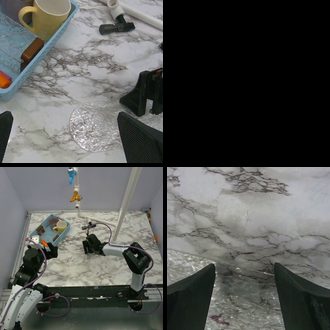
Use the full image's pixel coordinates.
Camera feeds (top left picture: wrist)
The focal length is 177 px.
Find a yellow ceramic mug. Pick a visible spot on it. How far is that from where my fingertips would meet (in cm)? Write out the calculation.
Where the fingertips would meet: pixel (64, 116), depth ≈ 14.9 cm
Yellow ceramic mug: pixel (48, 10), depth ≈ 39.7 cm
Ahead = object depth - fingertip depth = 39.7 - 14.9 = 24.8 cm
Right of the fingertips ≈ -4.7 cm
Down from the fingertips ≈ -20.7 cm
Distance = √(ahead² + right² + down²) = √(24.8² + (-4.7)² + (-20.7)²) = 32.6 cm
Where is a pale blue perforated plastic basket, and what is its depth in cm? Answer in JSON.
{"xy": [7, 93], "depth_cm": 31.0}
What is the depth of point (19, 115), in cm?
37.4
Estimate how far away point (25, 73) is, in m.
0.34
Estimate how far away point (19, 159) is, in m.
0.34
